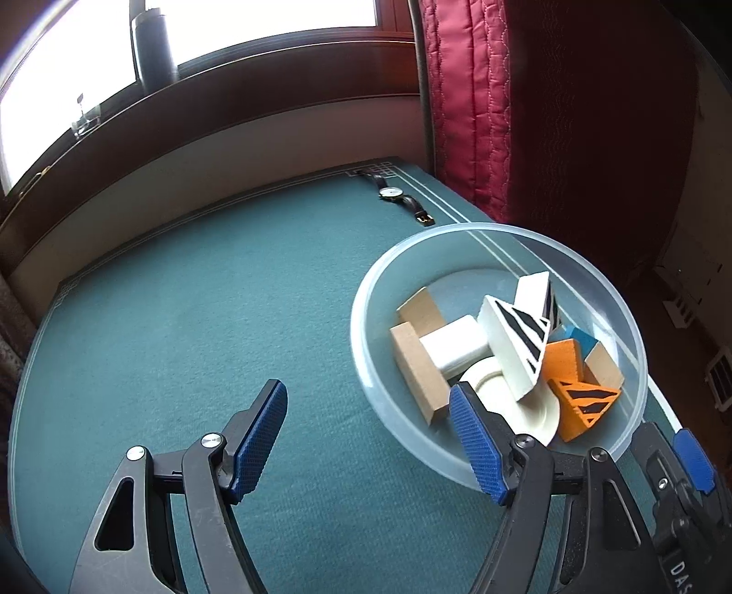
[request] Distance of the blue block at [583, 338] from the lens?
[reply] about 16.7 cm
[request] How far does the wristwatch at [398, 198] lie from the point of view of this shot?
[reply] about 34.7 cm
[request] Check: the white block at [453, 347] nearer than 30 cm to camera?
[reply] yes
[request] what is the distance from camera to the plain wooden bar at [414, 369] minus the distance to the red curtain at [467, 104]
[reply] about -12.6 cm
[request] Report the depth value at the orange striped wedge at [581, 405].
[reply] about 12.3 cm
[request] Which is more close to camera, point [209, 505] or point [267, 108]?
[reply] point [209, 505]
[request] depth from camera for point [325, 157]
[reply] about 44.3 cm
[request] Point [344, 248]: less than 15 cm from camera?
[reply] no
